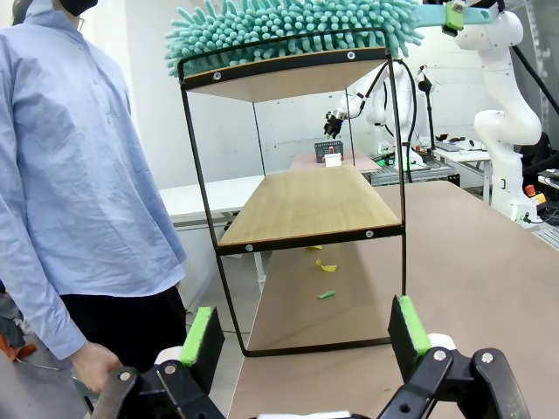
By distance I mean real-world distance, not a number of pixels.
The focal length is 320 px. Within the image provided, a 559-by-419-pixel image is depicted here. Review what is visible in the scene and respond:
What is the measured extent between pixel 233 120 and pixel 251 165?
0.56 m

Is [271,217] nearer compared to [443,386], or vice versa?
[443,386]

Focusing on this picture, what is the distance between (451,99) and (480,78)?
0.58 metres

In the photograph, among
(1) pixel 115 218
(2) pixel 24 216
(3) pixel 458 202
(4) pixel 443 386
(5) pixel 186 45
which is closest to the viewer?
(4) pixel 443 386

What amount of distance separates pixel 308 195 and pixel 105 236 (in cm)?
34.4

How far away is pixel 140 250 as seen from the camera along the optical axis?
0.54 meters

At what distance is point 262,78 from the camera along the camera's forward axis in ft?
1.01

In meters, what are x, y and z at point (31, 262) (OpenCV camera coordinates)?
(-0.347, 0.067, 0.341)

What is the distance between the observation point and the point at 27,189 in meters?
0.38

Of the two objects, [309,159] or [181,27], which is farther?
[309,159]

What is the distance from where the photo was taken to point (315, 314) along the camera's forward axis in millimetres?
452

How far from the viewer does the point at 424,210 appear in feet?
2.58

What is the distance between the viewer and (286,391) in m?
0.32

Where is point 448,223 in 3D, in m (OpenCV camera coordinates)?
(0.406, 0.023, 0.687)

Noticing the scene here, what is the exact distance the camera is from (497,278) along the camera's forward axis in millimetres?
435

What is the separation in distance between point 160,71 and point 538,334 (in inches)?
98.00

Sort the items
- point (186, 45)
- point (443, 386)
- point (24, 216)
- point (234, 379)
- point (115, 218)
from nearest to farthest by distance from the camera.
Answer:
point (443, 386)
point (186, 45)
point (24, 216)
point (115, 218)
point (234, 379)

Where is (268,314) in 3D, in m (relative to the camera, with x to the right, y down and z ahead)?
(-0.017, 0.154, 0.467)

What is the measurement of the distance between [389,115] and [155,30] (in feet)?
6.68

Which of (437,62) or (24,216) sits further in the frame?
(437,62)

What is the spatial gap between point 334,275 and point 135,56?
6.345ft

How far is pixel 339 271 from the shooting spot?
1.858 feet

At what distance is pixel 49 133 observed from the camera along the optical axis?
38.9cm
